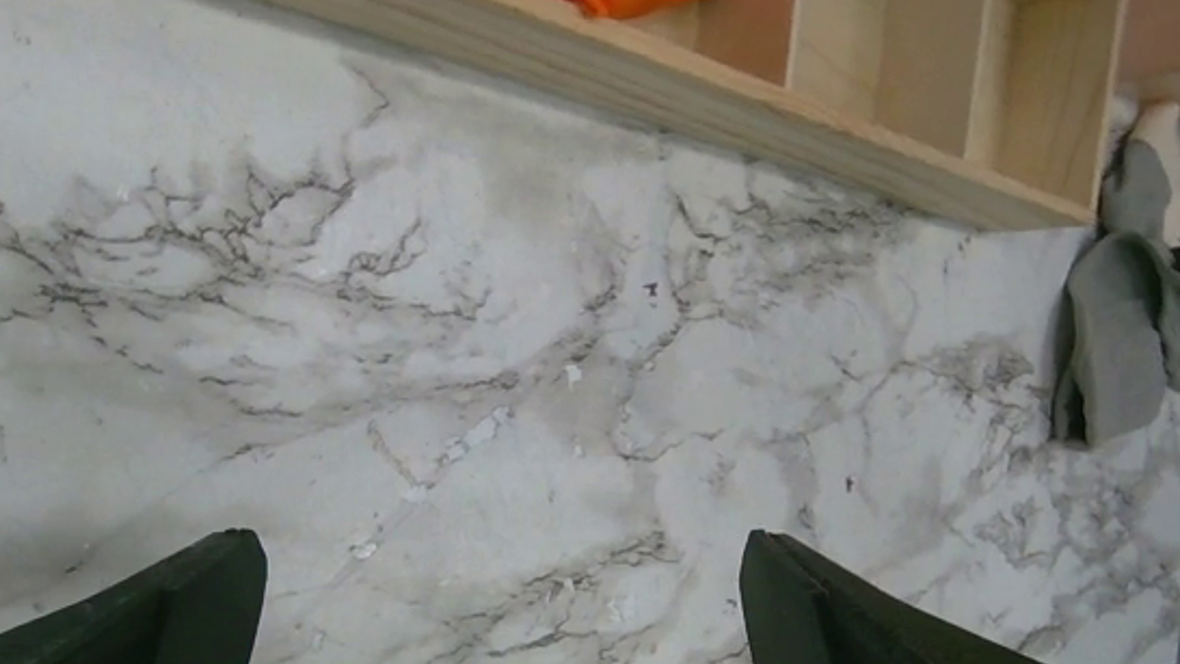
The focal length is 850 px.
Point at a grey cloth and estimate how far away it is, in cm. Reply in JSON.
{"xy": [1144, 316], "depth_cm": 50.6}
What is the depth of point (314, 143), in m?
0.24
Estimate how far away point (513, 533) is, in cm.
29.5
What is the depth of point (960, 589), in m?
0.47
